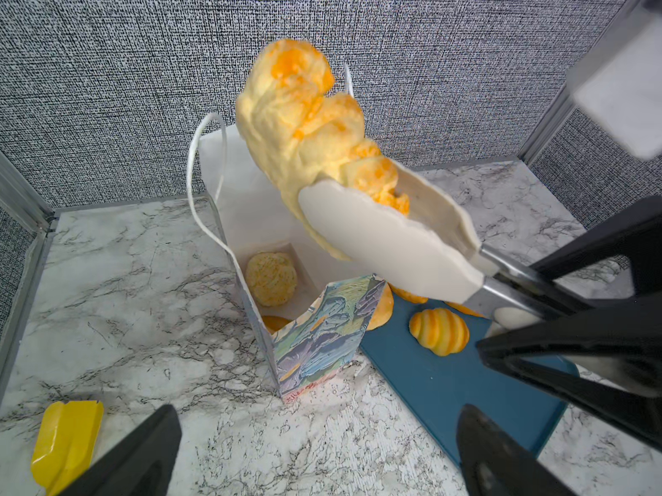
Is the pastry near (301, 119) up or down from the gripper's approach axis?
up
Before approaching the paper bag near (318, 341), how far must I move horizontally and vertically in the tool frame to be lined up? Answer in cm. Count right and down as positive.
(0.6, 9.8)
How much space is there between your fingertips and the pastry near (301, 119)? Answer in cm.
11.6
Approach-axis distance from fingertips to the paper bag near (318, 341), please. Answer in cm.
14.5
